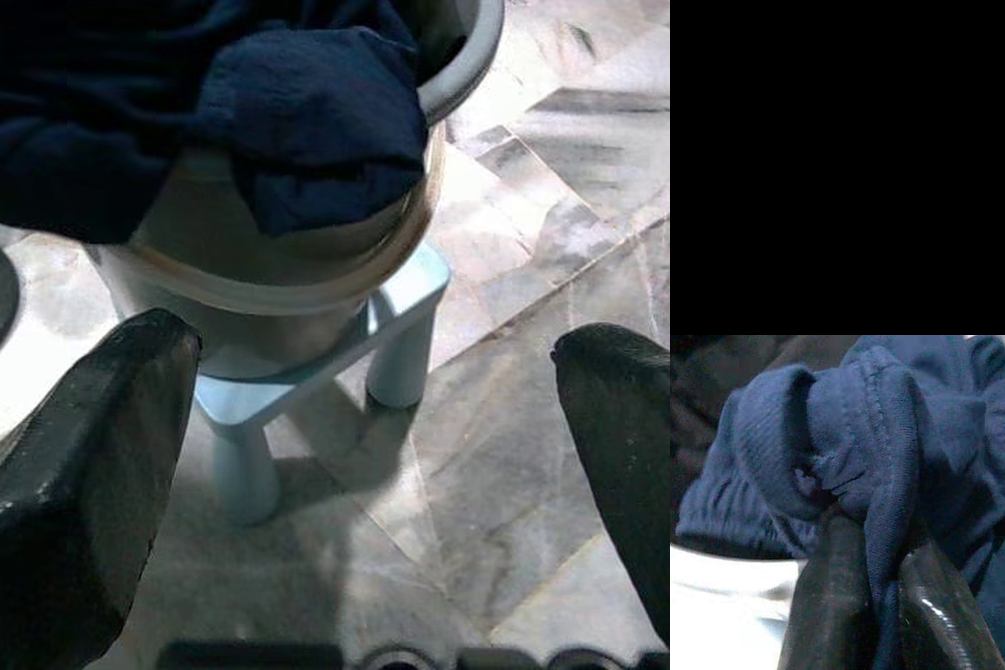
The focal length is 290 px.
The depth of the navy garment at (857, 440) is 0.07 meters.
The estimated depth of the point at (842, 568) from the camera is 0.06 meters.
Between the point at (892, 394) and the point at (756, 508), the object deeper in the scene is the point at (756, 508).
